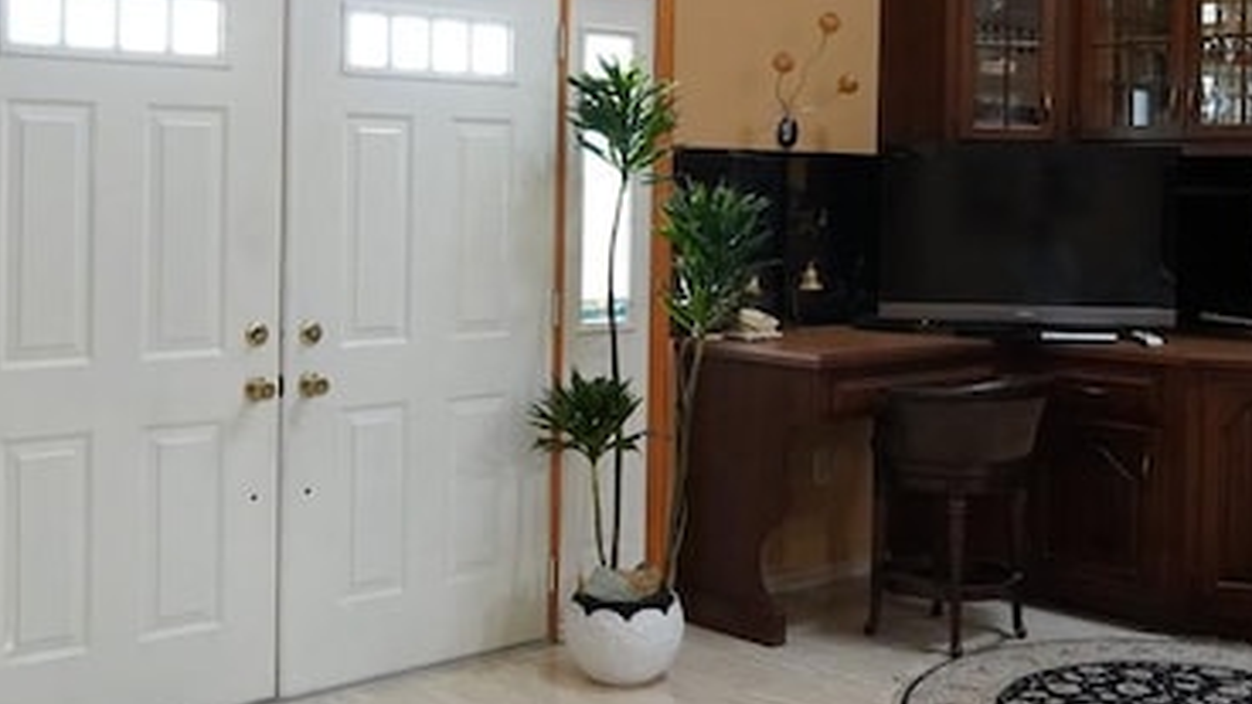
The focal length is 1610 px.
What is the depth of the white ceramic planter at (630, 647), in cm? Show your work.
Opposite edges: (562, 638), (683, 638)
Physical span ≈ 34.0 cm
Span in pixels = 683 - 562 = 121 px
Distance from the camera = focal length · physical span / span in pixels = 1610 · 34.0 / 121 = 452.4 cm
